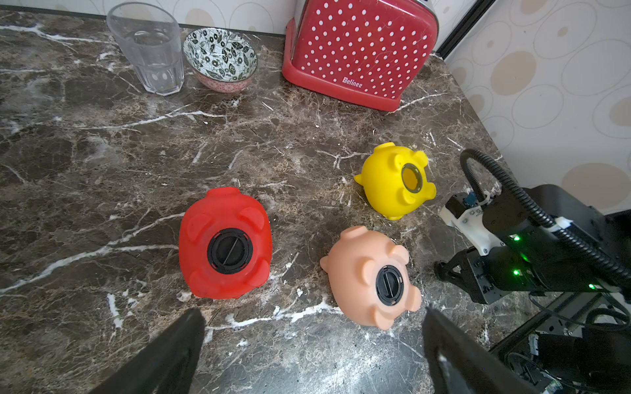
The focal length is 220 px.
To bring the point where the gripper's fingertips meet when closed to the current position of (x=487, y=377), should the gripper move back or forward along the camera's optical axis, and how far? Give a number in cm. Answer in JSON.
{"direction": "back", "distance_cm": 3.3}

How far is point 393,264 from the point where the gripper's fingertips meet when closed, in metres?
0.210

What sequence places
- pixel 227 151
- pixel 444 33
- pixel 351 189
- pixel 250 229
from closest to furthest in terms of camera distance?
pixel 250 229 < pixel 227 151 < pixel 351 189 < pixel 444 33

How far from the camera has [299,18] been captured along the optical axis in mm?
385

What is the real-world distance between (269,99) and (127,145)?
0.247 meters

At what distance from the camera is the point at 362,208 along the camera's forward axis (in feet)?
1.359

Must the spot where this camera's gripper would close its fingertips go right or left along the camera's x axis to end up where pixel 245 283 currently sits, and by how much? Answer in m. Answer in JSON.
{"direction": "left", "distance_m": 0.069}

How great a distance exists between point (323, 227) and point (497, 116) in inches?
27.07

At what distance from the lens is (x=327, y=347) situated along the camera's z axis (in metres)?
0.310

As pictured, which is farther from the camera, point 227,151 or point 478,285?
point 227,151

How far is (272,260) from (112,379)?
27.1cm

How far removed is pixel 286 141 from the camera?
41.6 centimetres

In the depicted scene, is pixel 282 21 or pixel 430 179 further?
pixel 282 21

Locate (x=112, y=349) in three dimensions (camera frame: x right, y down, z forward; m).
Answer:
(-0.220, 0.158, 0.243)

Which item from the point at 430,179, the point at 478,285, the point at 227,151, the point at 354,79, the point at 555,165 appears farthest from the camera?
the point at 555,165

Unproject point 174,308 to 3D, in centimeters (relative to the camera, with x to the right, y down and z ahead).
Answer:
(-17.1, 12.9, 27.3)

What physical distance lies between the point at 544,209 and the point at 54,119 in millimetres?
606

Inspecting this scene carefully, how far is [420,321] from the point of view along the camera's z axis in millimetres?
366

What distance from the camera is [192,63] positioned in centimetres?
35.9

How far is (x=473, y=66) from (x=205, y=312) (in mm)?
950

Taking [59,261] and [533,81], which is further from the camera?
[533,81]

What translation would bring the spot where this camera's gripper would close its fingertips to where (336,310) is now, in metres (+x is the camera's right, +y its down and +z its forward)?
(0.035, 0.109, 0.236)

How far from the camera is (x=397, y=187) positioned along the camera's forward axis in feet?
1.107

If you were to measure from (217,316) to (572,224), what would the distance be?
39.0cm

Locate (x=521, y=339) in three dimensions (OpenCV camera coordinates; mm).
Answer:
(383, 245, 404)

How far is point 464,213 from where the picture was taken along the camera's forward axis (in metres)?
0.332

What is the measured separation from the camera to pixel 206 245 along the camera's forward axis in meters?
0.220
